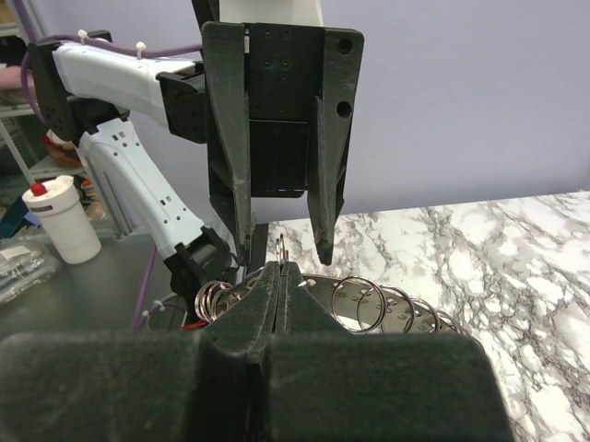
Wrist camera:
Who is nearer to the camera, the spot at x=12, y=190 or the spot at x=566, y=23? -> spot at x=566, y=23
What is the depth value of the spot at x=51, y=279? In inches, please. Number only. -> 28.0
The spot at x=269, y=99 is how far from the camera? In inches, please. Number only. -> 8.1
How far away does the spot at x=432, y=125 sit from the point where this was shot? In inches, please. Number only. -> 28.5
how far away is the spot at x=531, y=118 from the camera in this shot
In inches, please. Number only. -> 28.4
